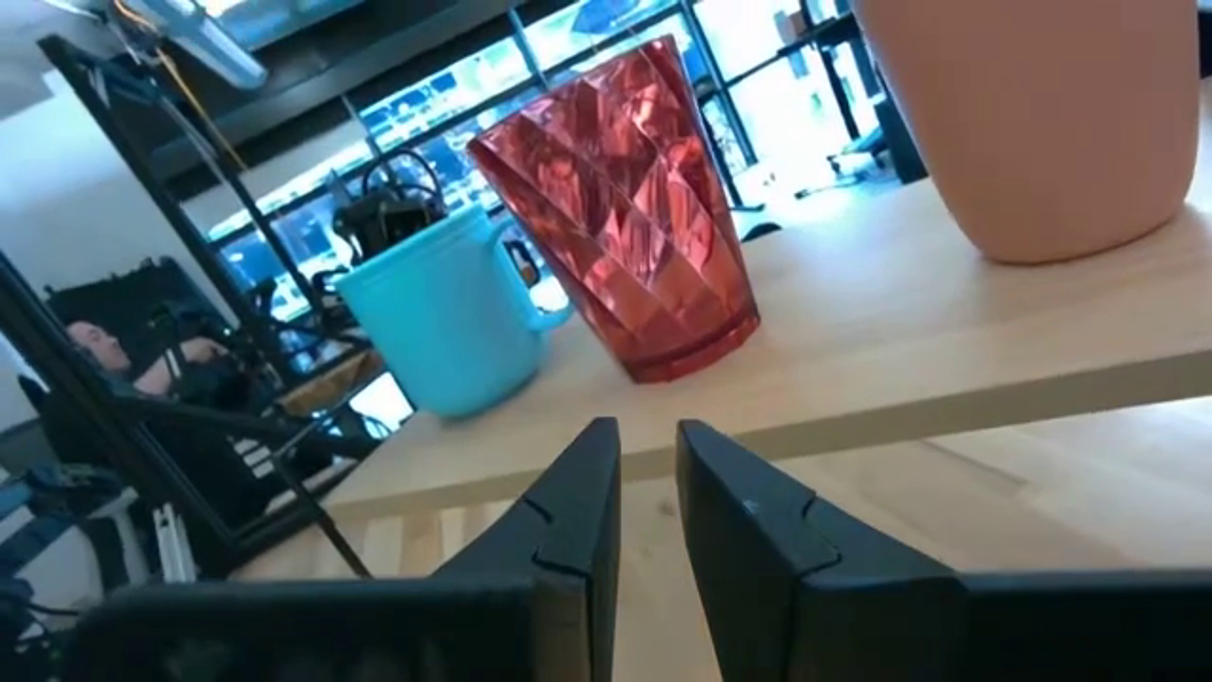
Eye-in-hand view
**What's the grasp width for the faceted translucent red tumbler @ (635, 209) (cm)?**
6.9 cm

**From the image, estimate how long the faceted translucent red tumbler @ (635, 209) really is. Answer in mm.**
111 mm

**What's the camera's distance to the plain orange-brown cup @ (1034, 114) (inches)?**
6.3 in

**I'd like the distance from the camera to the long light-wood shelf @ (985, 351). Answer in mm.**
157 mm

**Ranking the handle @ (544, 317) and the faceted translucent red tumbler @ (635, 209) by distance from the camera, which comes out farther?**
the handle

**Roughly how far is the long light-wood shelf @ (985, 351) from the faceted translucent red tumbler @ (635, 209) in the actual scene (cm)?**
11.6 cm

